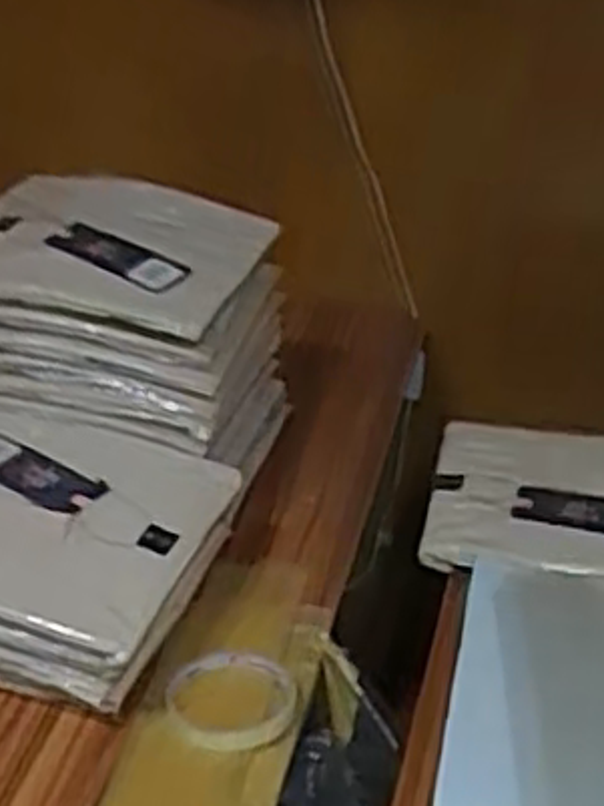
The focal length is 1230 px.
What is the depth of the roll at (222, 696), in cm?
79.2
